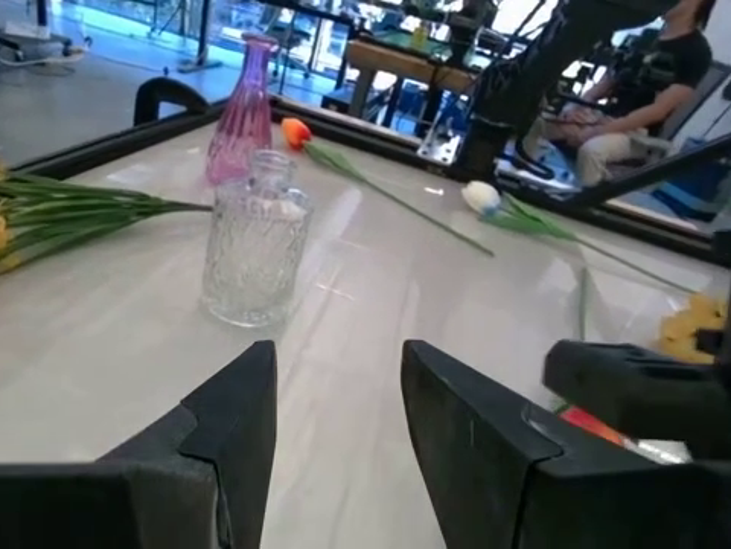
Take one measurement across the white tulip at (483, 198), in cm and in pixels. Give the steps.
Real size ≈ 4.9 cm
Edges: (468, 183), (496, 211)
Size in the image = sqrt((496 - 468)^2 + (211 - 183)^2) = 40 px
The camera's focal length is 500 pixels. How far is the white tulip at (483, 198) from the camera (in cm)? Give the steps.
Distance = focal length * real size / size in the image = 500 * 4.9 / 40 = 61.2 cm
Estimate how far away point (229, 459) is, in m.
0.064
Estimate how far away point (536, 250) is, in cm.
55.0
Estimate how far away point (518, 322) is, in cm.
41.1
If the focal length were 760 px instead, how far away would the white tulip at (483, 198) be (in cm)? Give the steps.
Distance = focal length * real size / size in the image = 760 * 4.9 / 40 = 93.1 cm
